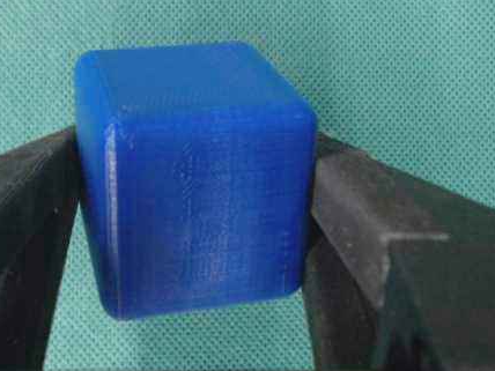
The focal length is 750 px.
> The blue block at column 192, row 176 less wide than 90 mm? Return a boolean.
true
> Give me the depth of the blue block at column 192, row 176. (in mm)
The camera is 127 mm from the blue block at column 192, row 176.
